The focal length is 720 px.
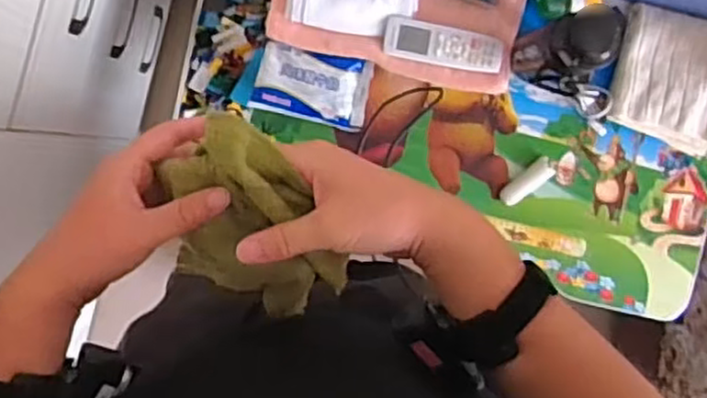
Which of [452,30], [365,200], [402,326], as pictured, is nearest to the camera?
[365,200]

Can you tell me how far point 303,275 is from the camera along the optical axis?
1.599ft

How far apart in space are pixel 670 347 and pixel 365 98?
2.675ft

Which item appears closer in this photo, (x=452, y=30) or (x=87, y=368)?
(x=87, y=368)

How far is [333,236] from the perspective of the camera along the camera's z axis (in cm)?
45.2

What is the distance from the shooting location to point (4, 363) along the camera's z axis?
0.456m

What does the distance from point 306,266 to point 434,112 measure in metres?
0.531

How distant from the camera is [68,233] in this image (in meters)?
0.475

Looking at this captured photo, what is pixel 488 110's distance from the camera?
981 mm

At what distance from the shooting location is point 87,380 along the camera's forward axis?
50.8cm

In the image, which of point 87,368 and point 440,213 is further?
point 87,368

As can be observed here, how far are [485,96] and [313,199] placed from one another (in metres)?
0.565

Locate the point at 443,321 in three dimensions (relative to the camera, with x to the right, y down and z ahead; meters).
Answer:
(0.063, 0.084, 0.501)

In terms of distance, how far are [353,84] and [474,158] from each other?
7.80 inches

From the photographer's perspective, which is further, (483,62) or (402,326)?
(483,62)

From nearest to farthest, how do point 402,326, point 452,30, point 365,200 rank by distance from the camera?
1. point 365,200
2. point 402,326
3. point 452,30

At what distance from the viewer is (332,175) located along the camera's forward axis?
1.504 ft

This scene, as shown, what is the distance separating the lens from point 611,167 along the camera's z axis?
98.3cm

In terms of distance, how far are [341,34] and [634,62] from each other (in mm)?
399

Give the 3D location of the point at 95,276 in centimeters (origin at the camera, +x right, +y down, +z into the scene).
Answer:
(-16.5, 4.9, 47.7)

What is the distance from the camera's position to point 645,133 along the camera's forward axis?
988 millimetres

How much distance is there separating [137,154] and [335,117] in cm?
48.0

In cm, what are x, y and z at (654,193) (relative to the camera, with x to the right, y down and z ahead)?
(42.9, -0.8, 100.4)
